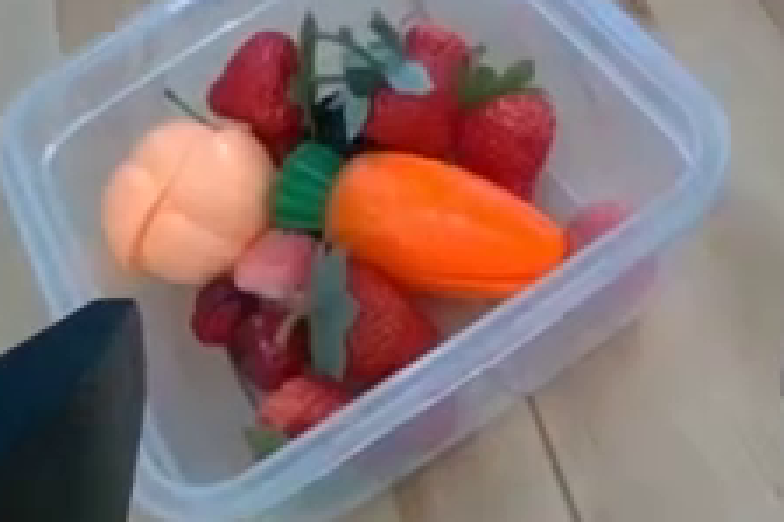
Imagine arms parked at each side of the frame. Which arm, right or left, would need to stretch more to reach the round peach fruit near 190,187? Format: JSON

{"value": "right"}

Turned a quarter turn clockwise, would the round peach fruit near 190,187 sit above the carrot in the picture? Format: JSON

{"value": "yes"}

